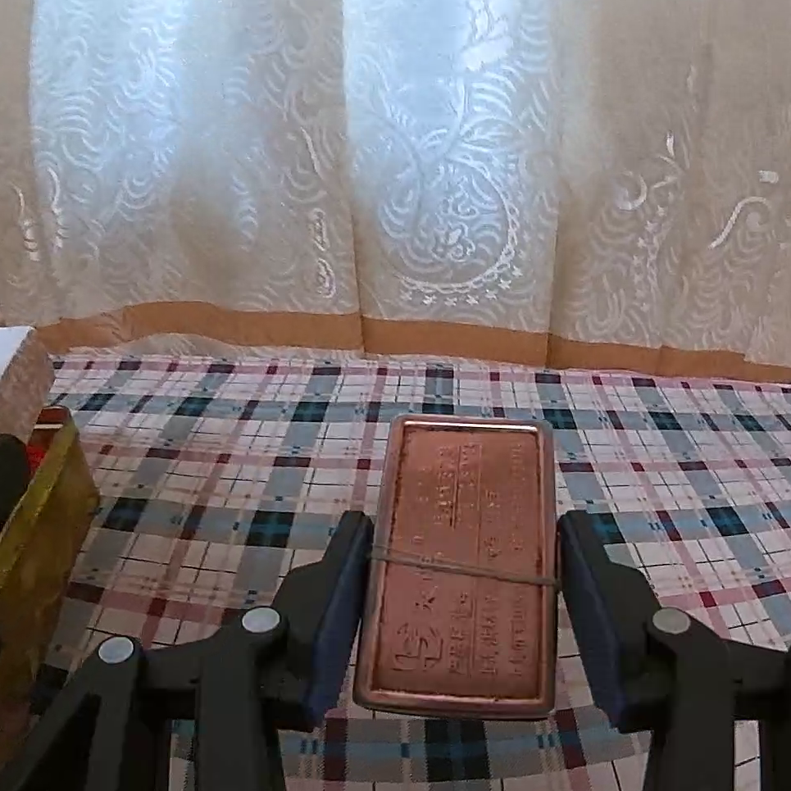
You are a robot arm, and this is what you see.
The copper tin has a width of 40 mm.
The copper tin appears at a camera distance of 94 mm.
